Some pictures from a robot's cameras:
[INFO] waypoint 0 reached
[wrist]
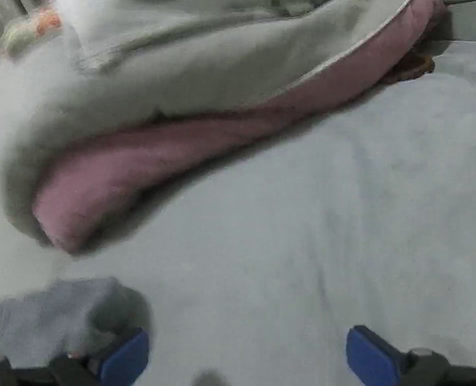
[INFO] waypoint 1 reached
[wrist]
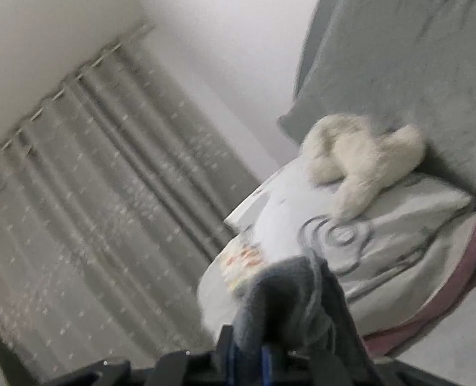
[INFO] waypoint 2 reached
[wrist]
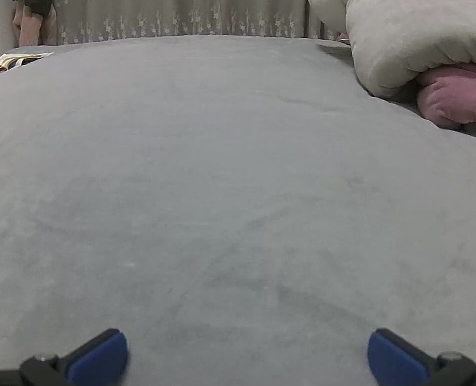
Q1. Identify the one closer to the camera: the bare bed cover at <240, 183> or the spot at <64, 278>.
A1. The spot at <64, 278>.

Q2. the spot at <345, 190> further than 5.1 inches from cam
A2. Yep.

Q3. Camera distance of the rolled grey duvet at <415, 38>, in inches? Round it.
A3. 17 inches.

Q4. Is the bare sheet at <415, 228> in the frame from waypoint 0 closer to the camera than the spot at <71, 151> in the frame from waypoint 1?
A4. Yep.

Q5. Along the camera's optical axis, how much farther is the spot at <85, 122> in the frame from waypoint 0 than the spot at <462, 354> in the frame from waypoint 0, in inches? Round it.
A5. 8 inches.

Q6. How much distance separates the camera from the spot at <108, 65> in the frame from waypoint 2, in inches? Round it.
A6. 30 inches.

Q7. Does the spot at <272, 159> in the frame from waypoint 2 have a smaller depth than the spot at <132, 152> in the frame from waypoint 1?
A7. Yep.

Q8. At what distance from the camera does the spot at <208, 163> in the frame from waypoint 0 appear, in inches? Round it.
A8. 14 inches.

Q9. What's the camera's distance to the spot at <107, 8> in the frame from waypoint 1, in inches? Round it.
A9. 96 inches.

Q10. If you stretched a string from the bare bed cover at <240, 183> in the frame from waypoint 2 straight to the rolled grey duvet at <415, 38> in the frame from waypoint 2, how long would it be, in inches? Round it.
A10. 14 inches.

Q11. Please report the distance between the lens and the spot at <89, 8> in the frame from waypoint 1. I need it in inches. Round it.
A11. 91 inches.

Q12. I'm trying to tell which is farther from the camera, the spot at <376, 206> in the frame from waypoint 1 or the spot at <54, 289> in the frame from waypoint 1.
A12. The spot at <54, 289> in the frame from waypoint 1.

